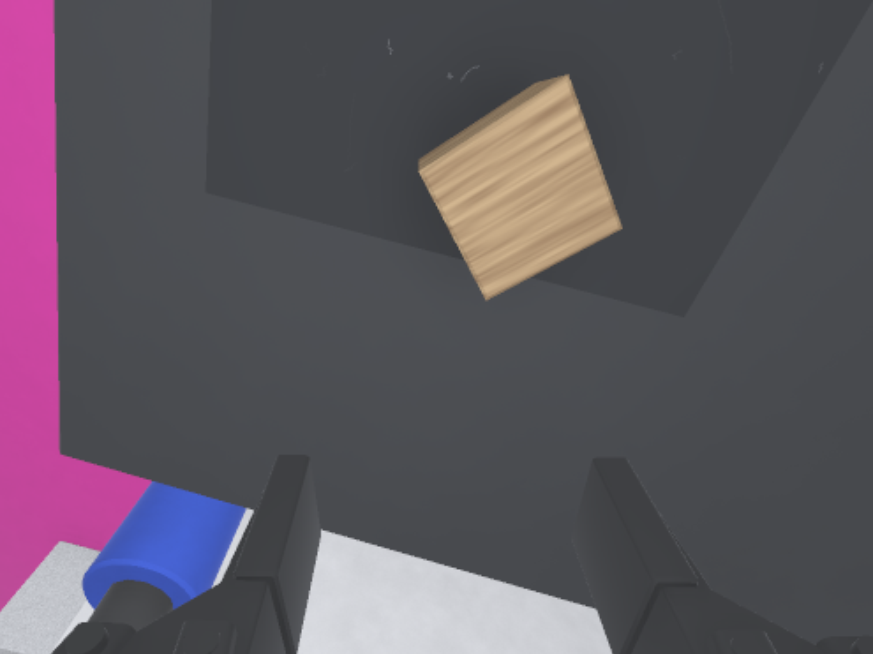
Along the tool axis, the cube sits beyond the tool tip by eleven centimetres.
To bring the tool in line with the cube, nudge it right.
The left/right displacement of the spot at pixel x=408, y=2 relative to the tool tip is one centimetre to the left.
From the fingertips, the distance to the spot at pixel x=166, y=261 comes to twenty-two centimetres.
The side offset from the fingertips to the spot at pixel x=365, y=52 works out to three centimetres to the left.
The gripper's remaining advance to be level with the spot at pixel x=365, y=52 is seventeen centimetres.
